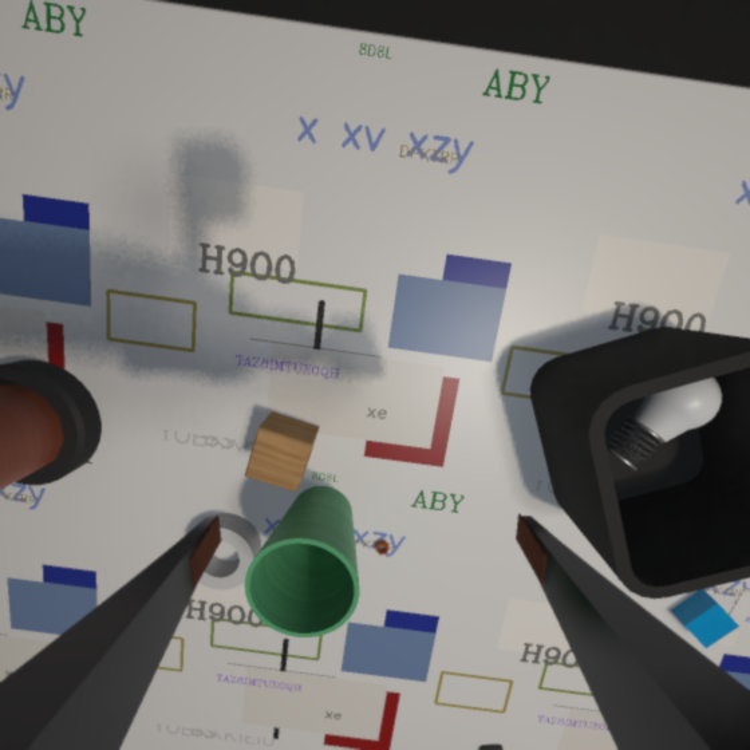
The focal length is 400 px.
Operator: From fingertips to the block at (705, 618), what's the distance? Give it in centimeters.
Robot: 33.1 cm.
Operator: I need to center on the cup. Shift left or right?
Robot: Left.
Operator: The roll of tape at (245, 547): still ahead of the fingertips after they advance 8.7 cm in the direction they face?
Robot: Yep.
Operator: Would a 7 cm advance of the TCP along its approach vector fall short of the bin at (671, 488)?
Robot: Yep.
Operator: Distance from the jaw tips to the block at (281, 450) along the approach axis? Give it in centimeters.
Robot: 11.7 cm.
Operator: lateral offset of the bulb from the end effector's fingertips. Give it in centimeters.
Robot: Right: 18.3 cm.
